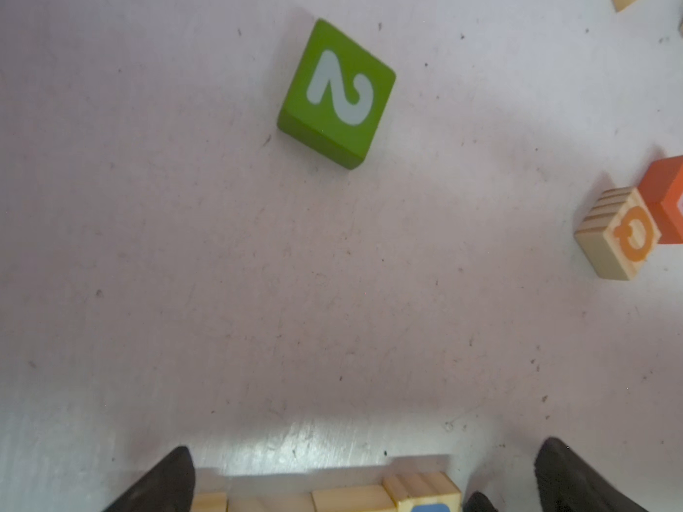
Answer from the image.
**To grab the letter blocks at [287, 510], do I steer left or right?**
left

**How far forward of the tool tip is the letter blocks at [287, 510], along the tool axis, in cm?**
approx. 0.6 centimeters

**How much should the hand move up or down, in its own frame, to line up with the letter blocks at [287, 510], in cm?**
3.1 centimeters down

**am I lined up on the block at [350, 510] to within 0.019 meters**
no

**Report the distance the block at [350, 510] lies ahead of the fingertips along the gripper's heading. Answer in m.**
approx. 0.008 meters

